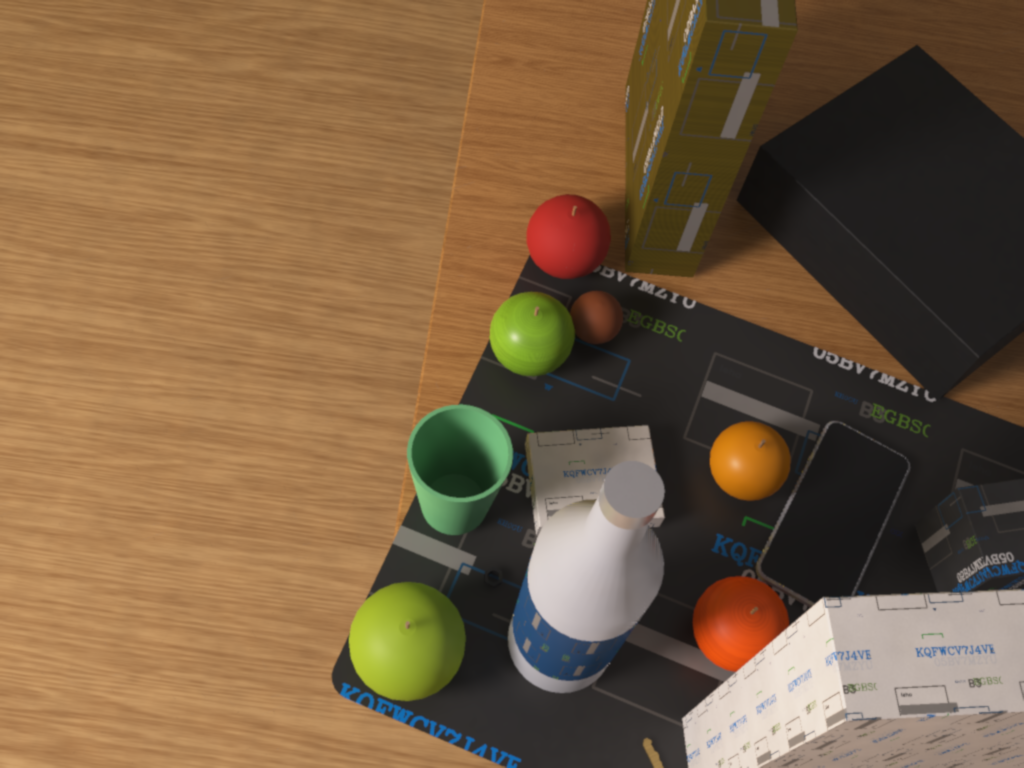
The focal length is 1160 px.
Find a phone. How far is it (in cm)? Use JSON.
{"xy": [833, 516], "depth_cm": 88.6}
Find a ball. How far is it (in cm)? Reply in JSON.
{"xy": [596, 317], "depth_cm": 91.0}
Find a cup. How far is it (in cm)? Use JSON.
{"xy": [458, 466], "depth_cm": 87.0}
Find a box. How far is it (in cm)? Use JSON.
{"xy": [694, 119], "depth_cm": 80.0}
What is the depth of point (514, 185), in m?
1.011
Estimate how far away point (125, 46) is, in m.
2.054
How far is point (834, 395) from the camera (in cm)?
94.3
